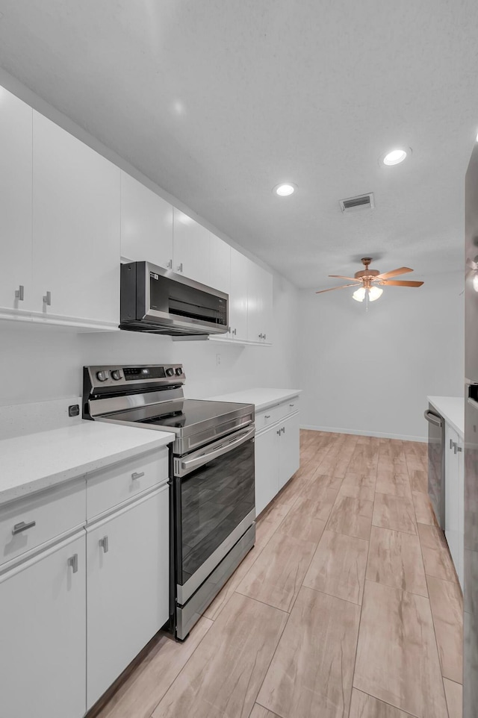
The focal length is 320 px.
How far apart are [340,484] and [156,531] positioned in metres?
2.33

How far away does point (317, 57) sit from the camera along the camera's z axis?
1.37 m

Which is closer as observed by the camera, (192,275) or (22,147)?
(22,147)

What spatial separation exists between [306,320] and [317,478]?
3000 mm

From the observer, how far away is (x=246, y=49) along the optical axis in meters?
1.34

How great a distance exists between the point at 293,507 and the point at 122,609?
1773mm

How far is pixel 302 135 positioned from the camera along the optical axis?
186 cm

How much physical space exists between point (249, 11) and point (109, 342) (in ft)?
5.46

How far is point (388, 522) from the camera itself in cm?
249

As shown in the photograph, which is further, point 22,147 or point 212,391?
point 212,391

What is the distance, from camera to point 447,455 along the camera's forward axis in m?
2.11

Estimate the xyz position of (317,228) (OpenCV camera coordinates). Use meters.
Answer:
(0.77, -1.29, 3.16)

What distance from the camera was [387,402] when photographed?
5.01m

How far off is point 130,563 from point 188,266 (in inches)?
67.3

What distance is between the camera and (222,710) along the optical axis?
1.17 metres

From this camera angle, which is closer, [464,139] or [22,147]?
[22,147]

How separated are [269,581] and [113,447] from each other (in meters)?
1.30

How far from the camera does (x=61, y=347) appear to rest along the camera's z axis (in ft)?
5.56

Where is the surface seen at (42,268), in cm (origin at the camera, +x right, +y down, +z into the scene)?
(-80, -37, 130)

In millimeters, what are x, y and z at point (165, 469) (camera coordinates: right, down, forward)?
(-332, 496, 1435)

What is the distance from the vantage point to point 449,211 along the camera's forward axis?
277 cm

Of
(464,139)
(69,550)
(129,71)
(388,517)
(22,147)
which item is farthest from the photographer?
(388,517)

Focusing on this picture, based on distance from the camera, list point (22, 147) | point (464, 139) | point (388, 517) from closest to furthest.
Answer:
point (22, 147), point (464, 139), point (388, 517)
